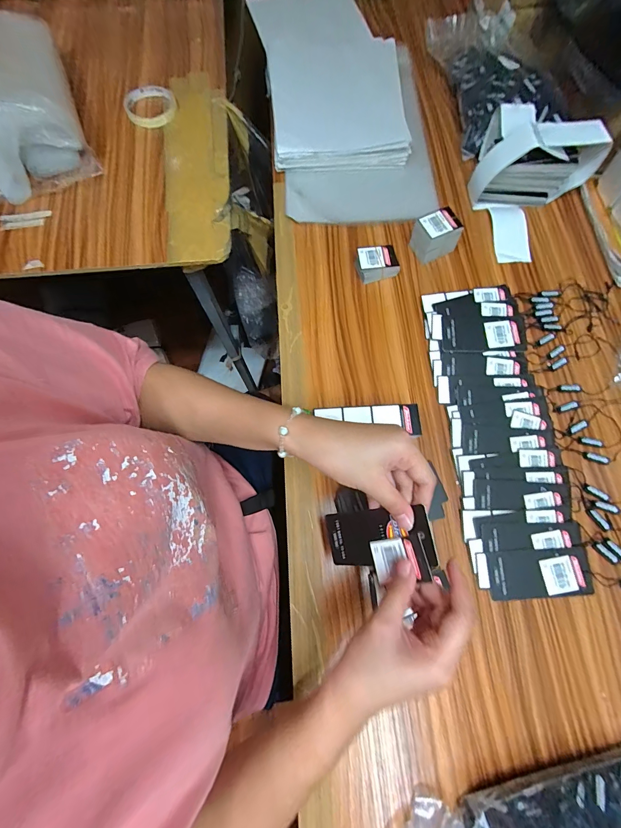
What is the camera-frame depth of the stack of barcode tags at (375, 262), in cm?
46.5
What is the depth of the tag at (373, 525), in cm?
30.3
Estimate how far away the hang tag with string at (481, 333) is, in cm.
43.7
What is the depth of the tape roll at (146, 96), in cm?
56.8
